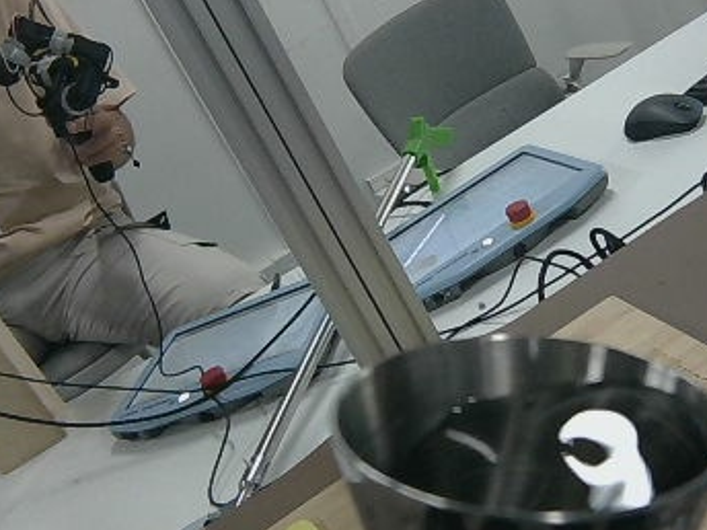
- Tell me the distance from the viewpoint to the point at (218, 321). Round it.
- 4 feet
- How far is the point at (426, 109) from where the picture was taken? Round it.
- 7 feet
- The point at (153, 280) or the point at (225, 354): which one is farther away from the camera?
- The point at (153, 280)
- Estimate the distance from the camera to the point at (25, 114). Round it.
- 5 feet
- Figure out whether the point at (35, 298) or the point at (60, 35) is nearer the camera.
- The point at (60, 35)
